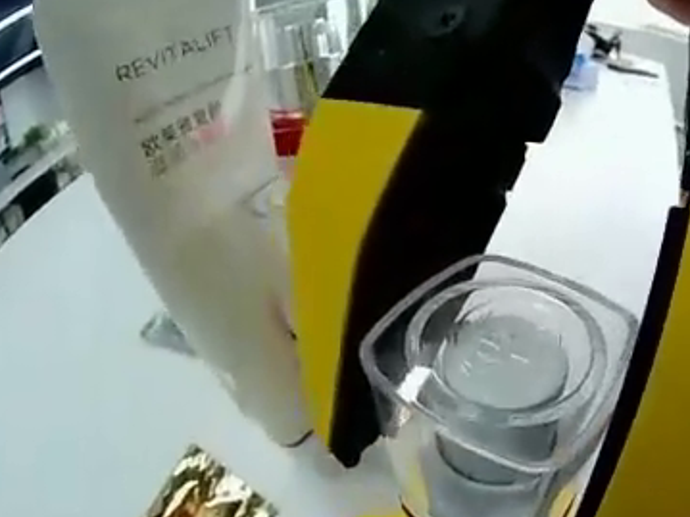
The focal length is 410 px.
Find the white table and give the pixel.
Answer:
(29, 443)

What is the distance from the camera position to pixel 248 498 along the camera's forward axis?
0.508 feet

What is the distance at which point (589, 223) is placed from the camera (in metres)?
0.27

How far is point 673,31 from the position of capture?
1.31m

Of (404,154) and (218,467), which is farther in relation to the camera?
(218,467)

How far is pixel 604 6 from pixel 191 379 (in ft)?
7.52

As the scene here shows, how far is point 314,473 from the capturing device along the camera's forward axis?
0.16 meters

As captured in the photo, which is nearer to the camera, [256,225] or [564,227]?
[256,225]

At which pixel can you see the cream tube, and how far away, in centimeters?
(202,154), 8.9 centimeters

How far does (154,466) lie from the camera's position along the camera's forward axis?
0.18 metres

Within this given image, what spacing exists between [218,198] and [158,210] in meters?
0.01

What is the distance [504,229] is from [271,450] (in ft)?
0.69

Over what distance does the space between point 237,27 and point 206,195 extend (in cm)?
4.3

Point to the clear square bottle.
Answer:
(494, 410)

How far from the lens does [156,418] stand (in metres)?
0.20

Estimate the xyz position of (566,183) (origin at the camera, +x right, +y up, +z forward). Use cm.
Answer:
(18.9, 7.4, 32.1)

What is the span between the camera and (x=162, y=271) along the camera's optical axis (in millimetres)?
91

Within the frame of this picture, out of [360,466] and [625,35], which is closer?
[360,466]

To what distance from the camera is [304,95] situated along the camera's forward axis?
118mm

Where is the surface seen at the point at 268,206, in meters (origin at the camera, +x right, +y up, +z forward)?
(-0.020, 0.013, 0.100)
